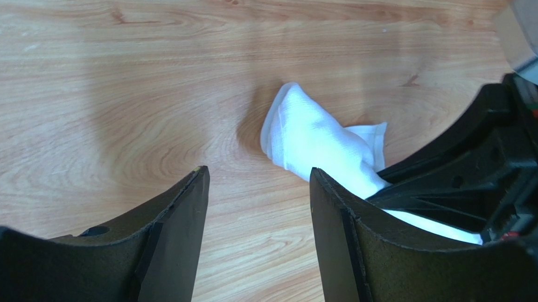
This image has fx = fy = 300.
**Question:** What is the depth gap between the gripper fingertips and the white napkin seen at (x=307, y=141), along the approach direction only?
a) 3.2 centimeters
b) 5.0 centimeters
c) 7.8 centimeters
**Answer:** b

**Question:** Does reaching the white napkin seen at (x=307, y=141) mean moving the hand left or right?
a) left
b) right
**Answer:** b

